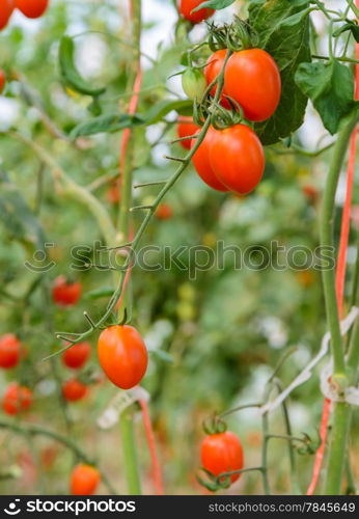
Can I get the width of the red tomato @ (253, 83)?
My estimate is 31 millimeters.
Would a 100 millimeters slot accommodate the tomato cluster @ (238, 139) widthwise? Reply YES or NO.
YES
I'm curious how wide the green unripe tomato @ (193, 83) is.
It measures about 15 millimeters.
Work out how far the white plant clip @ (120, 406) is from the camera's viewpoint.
I'd say 893 millimeters.
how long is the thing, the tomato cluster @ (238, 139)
I'd say 81 millimeters.
